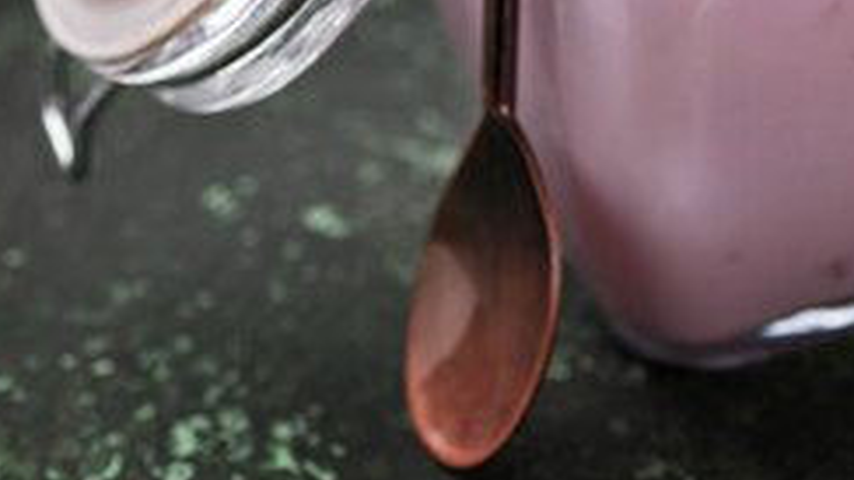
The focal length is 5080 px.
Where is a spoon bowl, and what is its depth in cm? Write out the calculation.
Position in the image: (484, 299)
Opposite edges: (460, 471), (509, 113)
Size in the image = √((509 - 460)² + (471 - 113)²) = 361 px
Actual size ≈ 3.7 cm
Depth = focal length · actual size / size in the image = 5080 · 3.7 / 361 = 52.1 cm
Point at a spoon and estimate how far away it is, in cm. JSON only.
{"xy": [502, 176], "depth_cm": 52.2}
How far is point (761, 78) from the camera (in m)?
0.505
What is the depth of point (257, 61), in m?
0.510
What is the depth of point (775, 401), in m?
0.533
